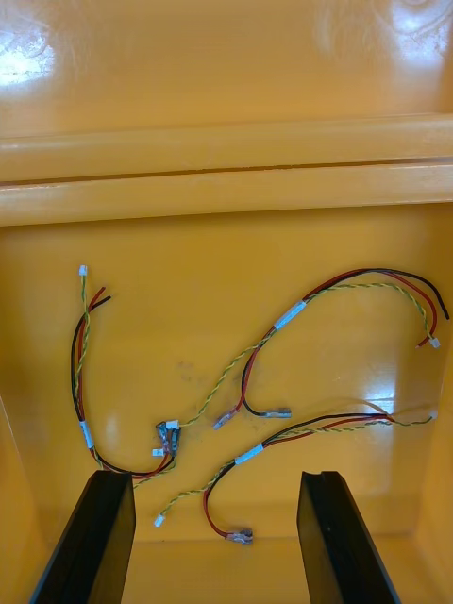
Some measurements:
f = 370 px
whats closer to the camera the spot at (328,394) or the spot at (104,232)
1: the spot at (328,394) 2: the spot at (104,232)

2

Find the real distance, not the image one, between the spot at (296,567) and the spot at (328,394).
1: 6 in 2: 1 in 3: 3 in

1

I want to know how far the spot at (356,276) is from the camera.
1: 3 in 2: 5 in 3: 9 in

3

